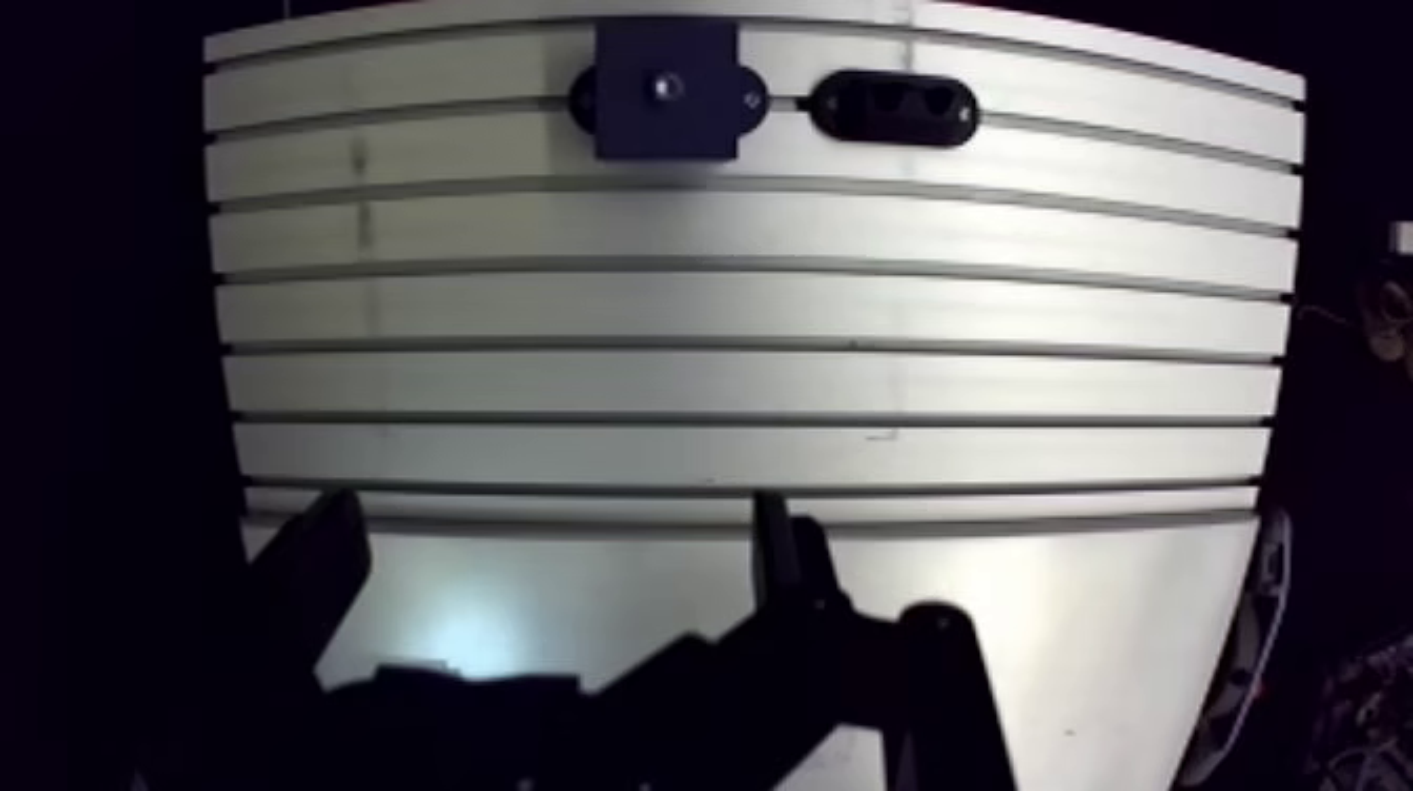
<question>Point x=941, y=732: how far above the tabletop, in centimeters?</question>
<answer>41.8 centimeters</answer>
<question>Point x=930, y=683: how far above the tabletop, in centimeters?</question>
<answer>40.7 centimeters</answer>
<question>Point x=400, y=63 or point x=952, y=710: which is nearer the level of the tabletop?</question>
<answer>Point x=400, y=63</answer>
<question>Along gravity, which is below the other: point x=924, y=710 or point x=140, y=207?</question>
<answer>Point x=140, y=207</answer>
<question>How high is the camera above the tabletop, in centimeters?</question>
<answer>49.7 centimeters</answer>
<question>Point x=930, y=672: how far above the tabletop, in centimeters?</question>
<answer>40.5 centimeters</answer>
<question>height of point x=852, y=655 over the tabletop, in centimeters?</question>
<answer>39.1 centimeters</answer>
